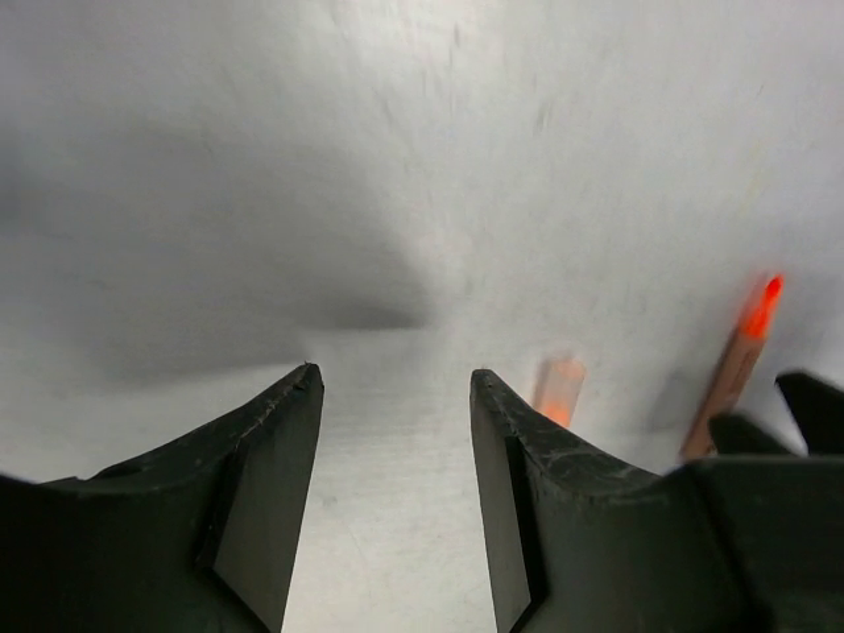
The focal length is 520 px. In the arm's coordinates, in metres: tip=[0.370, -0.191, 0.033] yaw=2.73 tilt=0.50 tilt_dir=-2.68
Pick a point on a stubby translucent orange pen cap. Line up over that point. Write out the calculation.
Stubby translucent orange pen cap: pixel (760, 313)
Spot straight below the gripper: (377, 349)
Gap right in the image ≈ 0.156 m
Gap up in the image ≈ -0.010 m, after correcting for the viewing angle (in raw pixels, the point is above the landing spot)
Image right, in the arm's axes = (cos(yaw), sin(yaw)) = (cos(2.73), sin(2.73)) = (-0.916, 0.400)
Image up, in the arm's axes = (-sin(yaw), cos(yaw)) = (-0.400, -0.916)
Move = gap right × image right + gap up × image up = 0.156 × (-0.916, 0.400) + (-0.010) × (-0.400, -0.916) = (-0.139, 0.072) m
Target = tip + move = (0.370, -0.191) + (-0.139, 0.072) = (0.231, -0.119) m
Distance to move = √((-0.139)² + 0.072²) = 0.157 m
Lined up to begin with (within 0.02 m)? 0.157 ≥ 0.02, so no
